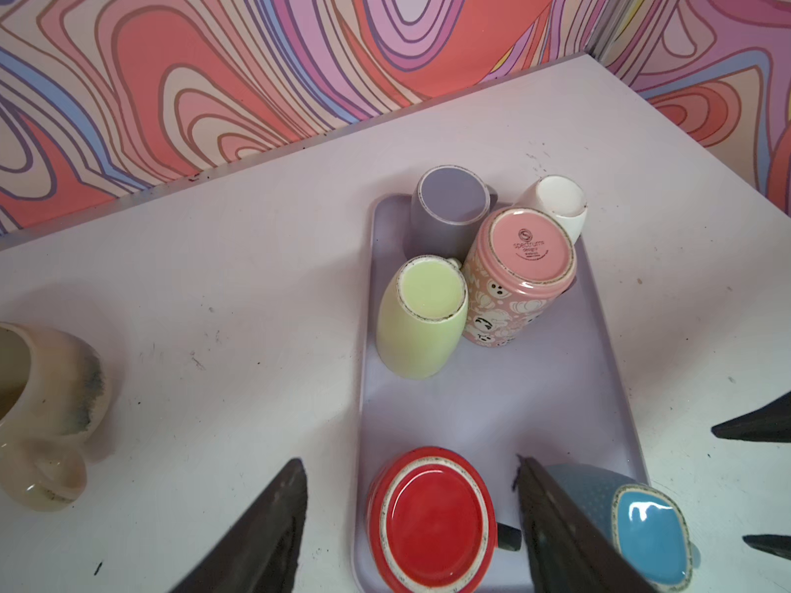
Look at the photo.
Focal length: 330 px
From the lilac tray at pixel (532, 398), is the gripper toward the right or left edge of the image?
=> Left.
Is the blue mug at pixel (637, 517) farther from the camera or closer to it than the lilac tray at pixel (532, 398)?
=> Closer.
Does the gripper lie to the right of the blue mug at pixel (637, 517) in the frame? (Y/N)
=> N.
With respect to the image's vertical axis, is the lilac tray at pixel (532, 398) displaced down or up from the blue mug at pixel (637, 517)?
=> Up.
